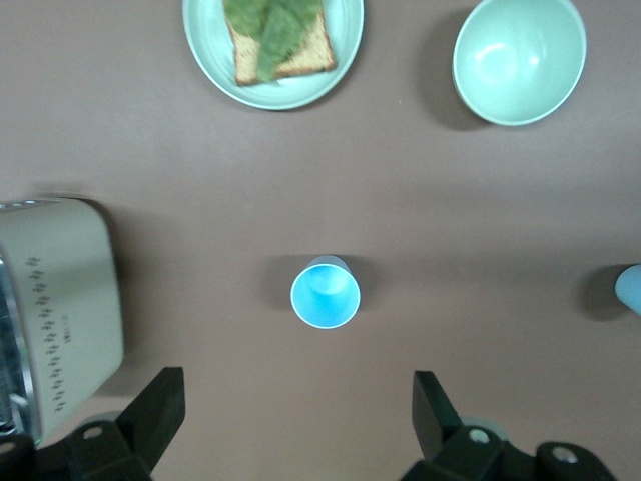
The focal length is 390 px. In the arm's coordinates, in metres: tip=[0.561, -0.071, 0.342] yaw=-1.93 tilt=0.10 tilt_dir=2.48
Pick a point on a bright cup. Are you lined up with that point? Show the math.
Bright cup: pixel (325, 297)
Spot straight below the gripper: (323, 242)
Error right in the image ≈ 0.001 m
Error up in the image ≈ -0.068 m
Image right, in the arm's axes = (cos(yaw), sin(yaw)) = (cos(-1.93), sin(-1.93)) = (-0.352, -0.936)
Image up, in the arm's axes = (-sin(yaw), cos(yaw)) = (0.936, -0.352)
Move = error right × image right + error up × image up = 0.001 × (-0.352, -0.936) + (-0.068) × (0.936, -0.352) = (-0.064, 0.023) m
Goal = tip + move = (0.561, -0.071) + (-0.064, 0.023) = (0.497, -0.048) m
Length of the move = √((-0.064)² + 0.023²) = 0.068 m
Lined up (within 0.02 m)? 0.068 ≥ 0.02, so no
